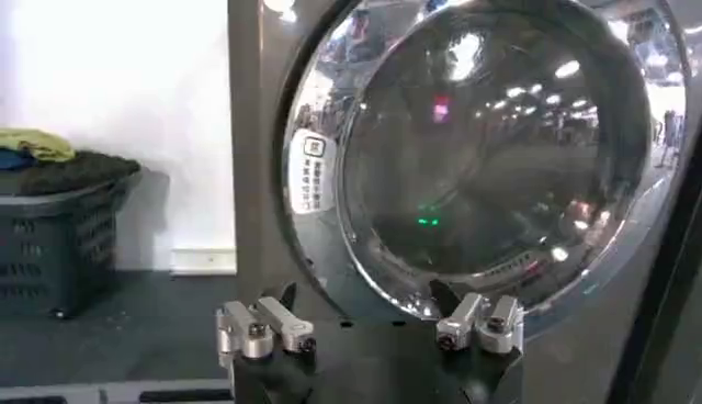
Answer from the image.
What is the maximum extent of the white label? 3.7 inches.
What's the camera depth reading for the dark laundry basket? 34.3 inches.
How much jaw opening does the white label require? 2.0 inches.
